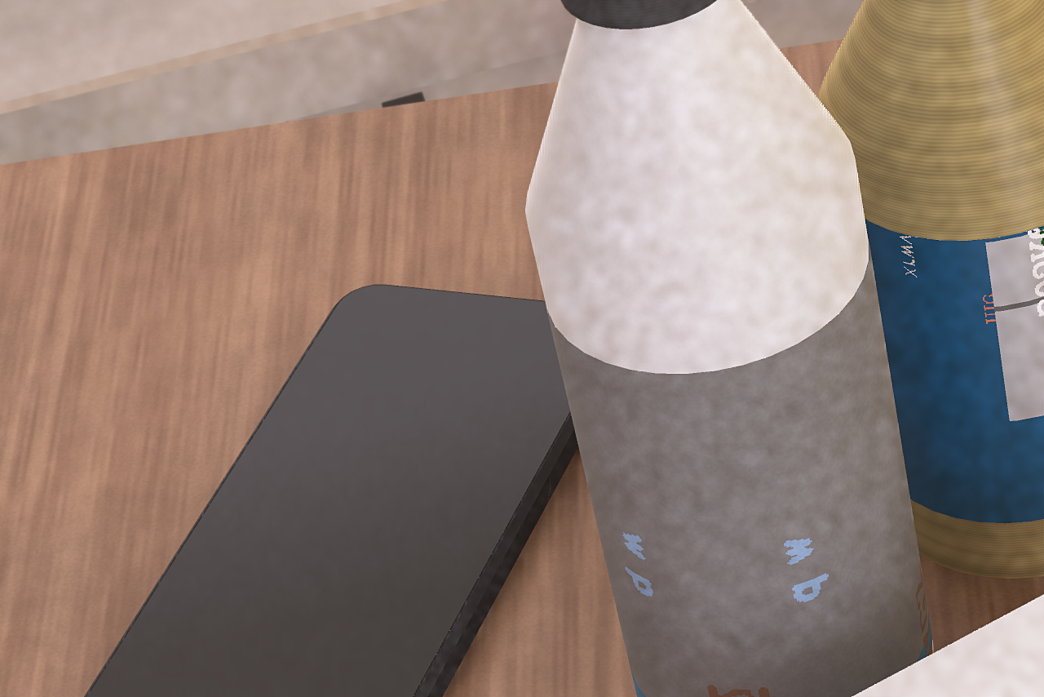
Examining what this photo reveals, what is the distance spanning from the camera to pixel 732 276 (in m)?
0.600

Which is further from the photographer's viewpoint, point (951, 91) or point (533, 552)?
point (533, 552)

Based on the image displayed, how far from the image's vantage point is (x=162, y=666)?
0.733 m

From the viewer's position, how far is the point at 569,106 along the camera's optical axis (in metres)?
0.604

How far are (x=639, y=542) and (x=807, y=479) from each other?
0.035 m

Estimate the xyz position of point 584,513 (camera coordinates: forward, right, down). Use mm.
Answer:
(758, 13, 35)

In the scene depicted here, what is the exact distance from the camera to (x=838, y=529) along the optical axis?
0.640 metres

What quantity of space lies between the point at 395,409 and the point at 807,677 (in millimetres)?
156

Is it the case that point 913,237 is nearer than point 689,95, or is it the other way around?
point 689,95

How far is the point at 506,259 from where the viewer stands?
83.1 cm

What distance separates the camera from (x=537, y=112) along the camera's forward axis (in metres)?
0.875

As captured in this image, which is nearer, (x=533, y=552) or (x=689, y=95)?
(x=689, y=95)

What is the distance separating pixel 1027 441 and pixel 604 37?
0.150m

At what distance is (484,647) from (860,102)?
0.467 feet

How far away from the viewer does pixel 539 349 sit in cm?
79.0

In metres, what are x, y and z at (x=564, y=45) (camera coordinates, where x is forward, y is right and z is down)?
(2.048, 0.024, -0.171)

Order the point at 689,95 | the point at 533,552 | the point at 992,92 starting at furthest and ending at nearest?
the point at 533,552 > the point at 992,92 > the point at 689,95

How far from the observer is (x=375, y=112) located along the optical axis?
2.913ft

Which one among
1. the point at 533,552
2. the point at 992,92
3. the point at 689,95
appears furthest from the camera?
the point at 533,552

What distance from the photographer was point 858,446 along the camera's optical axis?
635 mm

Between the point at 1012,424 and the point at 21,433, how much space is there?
24.0 cm

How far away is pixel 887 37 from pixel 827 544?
94mm

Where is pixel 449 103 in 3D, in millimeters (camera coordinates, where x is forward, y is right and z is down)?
(885, -18, -60)
